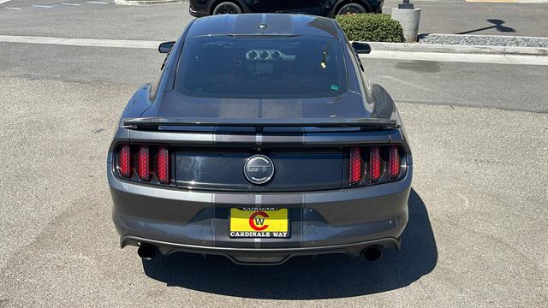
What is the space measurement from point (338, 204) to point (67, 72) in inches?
297

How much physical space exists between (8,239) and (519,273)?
12.3 feet

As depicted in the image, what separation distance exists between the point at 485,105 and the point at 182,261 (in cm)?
533

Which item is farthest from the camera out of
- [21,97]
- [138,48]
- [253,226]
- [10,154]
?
[138,48]

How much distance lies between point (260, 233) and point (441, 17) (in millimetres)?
14384

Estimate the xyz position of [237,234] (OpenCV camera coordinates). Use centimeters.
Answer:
(-21, 46, 308)

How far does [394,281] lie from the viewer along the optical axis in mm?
3682

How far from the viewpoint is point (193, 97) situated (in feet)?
11.6

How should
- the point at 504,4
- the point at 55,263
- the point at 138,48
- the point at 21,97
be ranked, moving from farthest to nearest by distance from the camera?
the point at 504,4 > the point at 138,48 > the point at 21,97 > the point at 55,263

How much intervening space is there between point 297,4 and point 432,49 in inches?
129

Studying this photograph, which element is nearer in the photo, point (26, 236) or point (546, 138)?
point (26, 236)

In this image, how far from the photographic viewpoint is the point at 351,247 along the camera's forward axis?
10.5ft

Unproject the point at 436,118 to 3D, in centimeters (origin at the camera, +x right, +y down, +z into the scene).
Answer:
(210, -46, 701)

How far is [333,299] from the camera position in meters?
3.49

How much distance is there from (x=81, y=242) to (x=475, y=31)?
12.0 metres

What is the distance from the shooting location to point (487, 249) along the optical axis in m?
4.07

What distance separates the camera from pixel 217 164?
3.09 m

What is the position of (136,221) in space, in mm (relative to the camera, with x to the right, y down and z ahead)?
(-823, 402, 3238)

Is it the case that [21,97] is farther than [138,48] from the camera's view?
No

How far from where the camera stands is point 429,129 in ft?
21.7

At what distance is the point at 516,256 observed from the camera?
399cm

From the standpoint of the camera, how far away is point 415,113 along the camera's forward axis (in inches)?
284

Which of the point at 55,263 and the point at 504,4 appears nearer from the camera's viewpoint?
the point at 55,263
